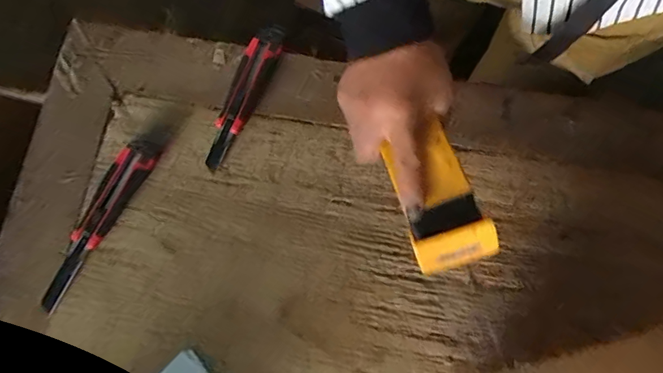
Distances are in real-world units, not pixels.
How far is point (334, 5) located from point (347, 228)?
0.243 metres

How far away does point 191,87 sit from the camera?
51.5 cm

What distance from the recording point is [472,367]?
1.459ft

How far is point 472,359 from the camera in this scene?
1.467 feet

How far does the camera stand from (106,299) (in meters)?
0.452

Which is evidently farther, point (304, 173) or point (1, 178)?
point (1, 178)

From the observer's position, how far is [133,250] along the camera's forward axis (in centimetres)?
46.6

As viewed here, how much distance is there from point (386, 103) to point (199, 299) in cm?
29.5

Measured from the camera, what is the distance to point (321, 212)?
485 mm

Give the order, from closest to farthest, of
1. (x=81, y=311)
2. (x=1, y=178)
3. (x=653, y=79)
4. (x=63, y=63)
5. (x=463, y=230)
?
(x=463, y=230) < (x=81, y=311) < (x=63, y=63) < (x=1, y=178) < (x=653, y=79)

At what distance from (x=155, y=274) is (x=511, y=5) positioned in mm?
519

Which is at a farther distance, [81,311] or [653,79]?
[653,79]

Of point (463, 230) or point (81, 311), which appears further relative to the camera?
point (81, 311)

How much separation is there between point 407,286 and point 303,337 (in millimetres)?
127

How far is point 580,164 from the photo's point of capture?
505 millimetres

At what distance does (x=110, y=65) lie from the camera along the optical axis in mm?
505

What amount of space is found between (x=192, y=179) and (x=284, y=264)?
0.147 meters

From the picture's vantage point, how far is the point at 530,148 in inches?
19.84

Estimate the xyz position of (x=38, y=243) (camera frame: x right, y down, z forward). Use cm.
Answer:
(-31.8, 6.2, 45.5)

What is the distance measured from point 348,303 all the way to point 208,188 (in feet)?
0.681

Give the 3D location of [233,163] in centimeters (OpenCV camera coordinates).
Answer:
(-11.5, -2.7, 49.3)

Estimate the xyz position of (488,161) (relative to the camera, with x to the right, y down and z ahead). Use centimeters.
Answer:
(18.7, -2.9, 49.9)

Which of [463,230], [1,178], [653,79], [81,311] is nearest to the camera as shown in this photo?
[463,230]
